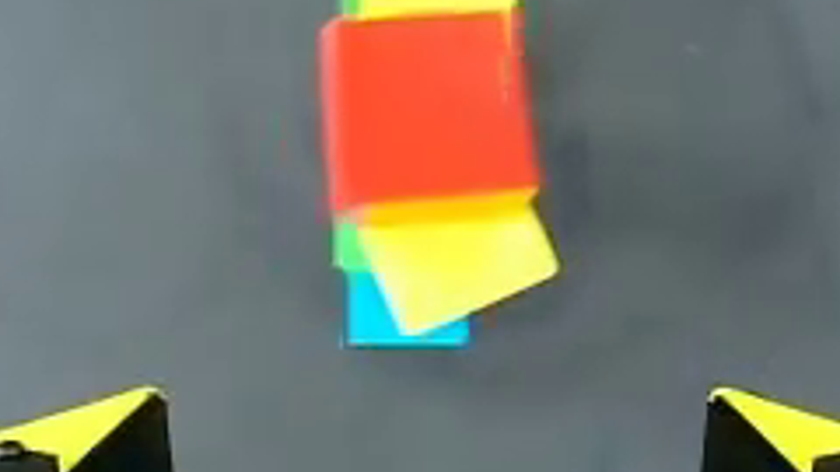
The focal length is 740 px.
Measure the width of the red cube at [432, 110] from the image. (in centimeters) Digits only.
3.0
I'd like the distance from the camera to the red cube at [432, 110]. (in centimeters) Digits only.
11.0
